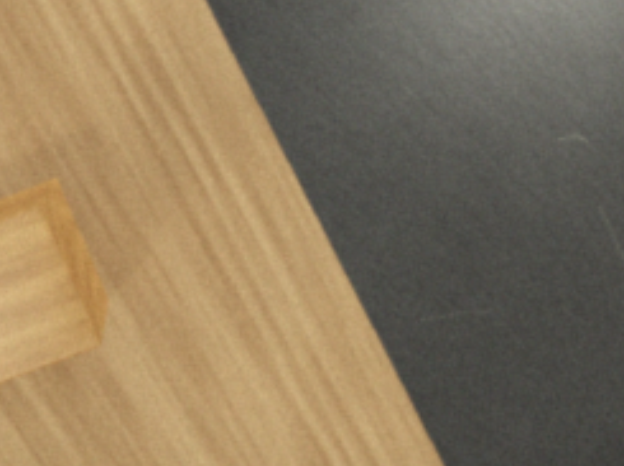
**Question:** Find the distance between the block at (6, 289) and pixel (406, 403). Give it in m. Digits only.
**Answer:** 0.145

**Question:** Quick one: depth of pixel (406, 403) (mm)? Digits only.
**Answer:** 284

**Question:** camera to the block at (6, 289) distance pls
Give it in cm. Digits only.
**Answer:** 20.5

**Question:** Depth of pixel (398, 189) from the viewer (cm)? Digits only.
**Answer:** 26.5

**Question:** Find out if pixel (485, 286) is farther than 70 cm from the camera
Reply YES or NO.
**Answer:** NO

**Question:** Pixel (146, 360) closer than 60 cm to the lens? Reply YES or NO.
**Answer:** YES

